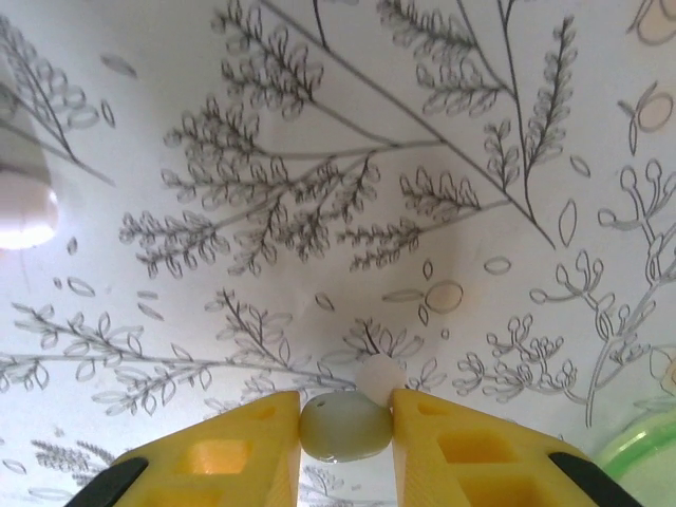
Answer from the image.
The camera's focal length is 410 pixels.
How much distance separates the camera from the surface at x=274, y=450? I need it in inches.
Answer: around 2.6 inches
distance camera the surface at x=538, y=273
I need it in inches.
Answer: around 3.8 inches
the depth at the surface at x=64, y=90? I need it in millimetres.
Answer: around 64 millimetres
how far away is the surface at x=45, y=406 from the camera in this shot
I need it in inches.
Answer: around 3.9 inches
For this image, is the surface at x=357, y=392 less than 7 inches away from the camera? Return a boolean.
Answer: true
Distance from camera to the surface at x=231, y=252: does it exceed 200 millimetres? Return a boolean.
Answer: false
